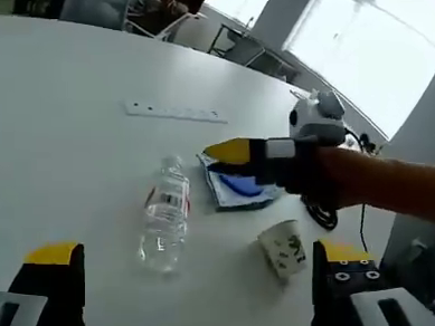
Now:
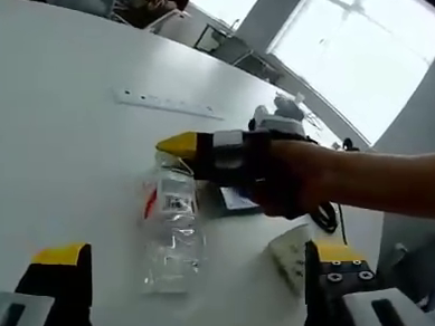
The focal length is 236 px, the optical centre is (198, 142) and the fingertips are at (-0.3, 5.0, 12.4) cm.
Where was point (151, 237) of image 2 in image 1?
[147, 233]
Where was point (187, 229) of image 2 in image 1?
[179, 225]
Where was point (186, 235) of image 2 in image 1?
[177, 230]
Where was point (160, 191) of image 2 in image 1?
[157, 193]
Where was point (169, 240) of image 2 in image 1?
[163, 236]
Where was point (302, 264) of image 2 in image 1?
[285, 257]
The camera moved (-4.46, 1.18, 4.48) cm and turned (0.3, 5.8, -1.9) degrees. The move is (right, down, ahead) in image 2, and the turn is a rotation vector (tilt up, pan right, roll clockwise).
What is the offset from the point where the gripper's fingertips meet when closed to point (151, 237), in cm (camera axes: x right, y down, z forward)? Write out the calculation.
Match in image 1: (147, 233)
Lens distortion: small
Without the rotation = (147, 233) rotated by (-0.3, -5.8, 1.9) degrees = (118, 235)
Shift in x = 118 - 151 = -33 px
Pixels from centre = 118 - 198 = -80 px
Depth = (focal length * move right - pixels from centre * move ahead) / shift = (236 * (-4.46) - (-80) * 4.48) / (-33) = (-1052.56 - (-358.4)) / (-33) = -694.16 / (-33) = 21.0 cm
Right of the camera ≈ -4.5 cm
Down from the camera ≈ 9.1 cm
From the fingertips = (right, down, depth) - fingertips = (-4.5, 9.1, 21.0) - (-0.3, 5.0, 12.4) = (-4.2, 4.1, 8.6) cm
Is that point where the fingertips would close? no
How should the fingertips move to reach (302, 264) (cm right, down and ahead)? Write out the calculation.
Match in image 1: (285, 257)
Lens distortion: too large to triangulate
Depth ≈ 26.0 cm
Right of the camera ≈ 13.7 cm
Down from the camera ≈ 16.1 cm
From the fingertips = (right, down, depth) - fingertips = (13.7, 16.1, 26.0) - (-0.3, 5.0, 12.4) = (14.0, 11.1, 13.6) cm
Is that point where the fingertips would close? no
